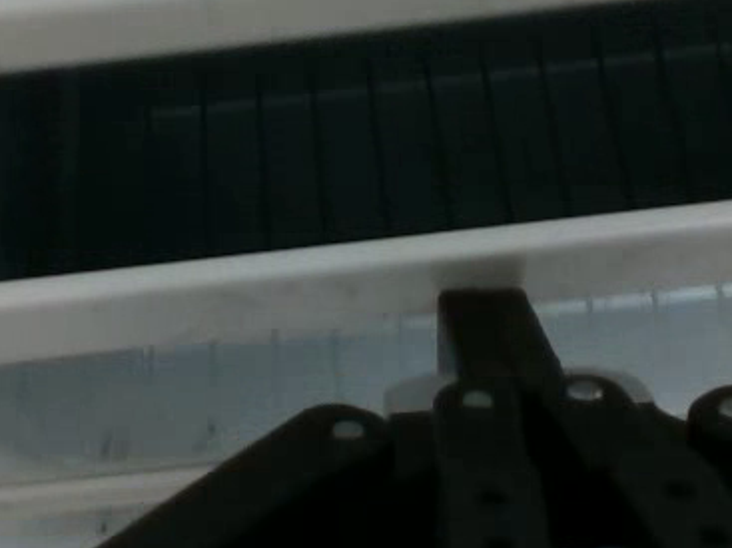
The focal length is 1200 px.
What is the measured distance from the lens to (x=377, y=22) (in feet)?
0.571

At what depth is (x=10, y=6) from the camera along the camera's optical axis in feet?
0.551

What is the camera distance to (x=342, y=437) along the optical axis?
0.459ft

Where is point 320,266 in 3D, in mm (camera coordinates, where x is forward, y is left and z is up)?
(195, 7, 1)

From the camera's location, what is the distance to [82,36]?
17.2 centimetres

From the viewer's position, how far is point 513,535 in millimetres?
115

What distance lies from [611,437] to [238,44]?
0.258 ft

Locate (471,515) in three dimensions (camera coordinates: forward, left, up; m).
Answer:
(0.119, -0.010, -0.023)

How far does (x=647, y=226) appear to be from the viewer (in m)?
0.195

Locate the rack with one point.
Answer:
(463, 160)

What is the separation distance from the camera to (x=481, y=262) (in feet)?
0.639

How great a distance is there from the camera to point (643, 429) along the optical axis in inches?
5.53
